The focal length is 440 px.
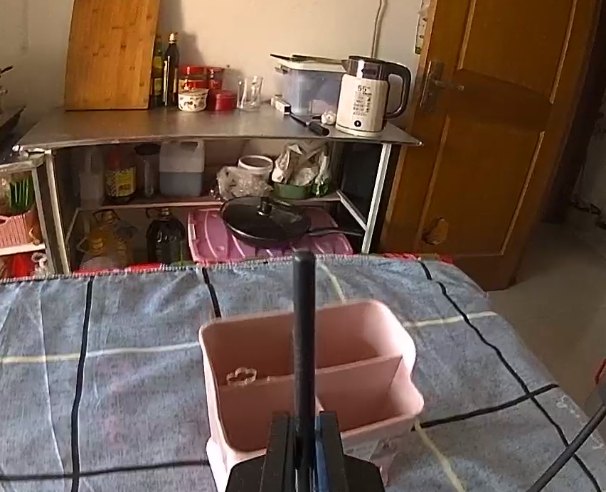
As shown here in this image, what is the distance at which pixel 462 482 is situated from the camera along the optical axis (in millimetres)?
341

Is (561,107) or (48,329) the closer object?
(48,329)

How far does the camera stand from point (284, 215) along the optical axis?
147.4 cm

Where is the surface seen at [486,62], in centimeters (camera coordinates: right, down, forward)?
(64.1, -67.5, 137.3)

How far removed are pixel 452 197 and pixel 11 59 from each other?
5.714ft

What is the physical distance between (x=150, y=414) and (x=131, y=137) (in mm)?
912

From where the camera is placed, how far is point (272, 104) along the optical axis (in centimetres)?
157.1

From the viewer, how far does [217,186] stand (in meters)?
1.587

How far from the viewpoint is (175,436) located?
1.176 feet

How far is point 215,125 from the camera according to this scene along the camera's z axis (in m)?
1.256

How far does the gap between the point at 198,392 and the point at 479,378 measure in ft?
1.052

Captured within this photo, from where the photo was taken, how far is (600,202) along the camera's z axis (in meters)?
3.174

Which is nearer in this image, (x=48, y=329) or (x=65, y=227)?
(x=48, y=329)

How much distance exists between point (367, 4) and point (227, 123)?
0.776 m

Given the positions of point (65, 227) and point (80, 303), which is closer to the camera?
point (80, 303)

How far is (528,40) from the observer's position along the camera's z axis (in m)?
1.357

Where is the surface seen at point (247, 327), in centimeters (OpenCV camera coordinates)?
(-4.0, 5.9, 31.2)
